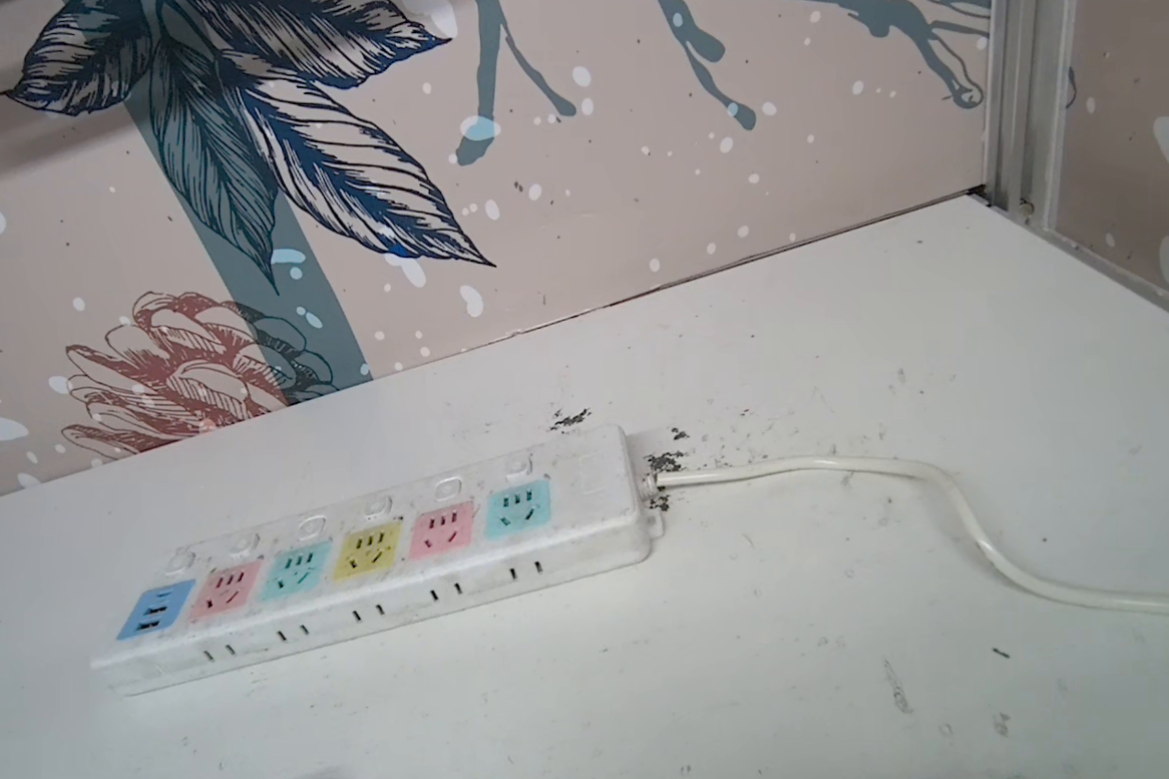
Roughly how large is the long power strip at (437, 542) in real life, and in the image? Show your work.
Real size: about 29.0 cm
Edges: (120, 628), (638, 489)
Apparent size = sqrt((638 - 120)^2 + (628 - 489)^2) = 536 px
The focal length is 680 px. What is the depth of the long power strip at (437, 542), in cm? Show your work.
Depth = focal length * real size / apparent size = 680 * 29.0 / 536 = 36.8 cm
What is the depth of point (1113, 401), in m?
0.33
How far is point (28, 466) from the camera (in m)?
0.67
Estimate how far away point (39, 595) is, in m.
0.48
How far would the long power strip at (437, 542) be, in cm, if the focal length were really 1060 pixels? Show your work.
Depth = focal length * real size / apparent size = 1060 * 29.0 / 536 = 57.4 cm
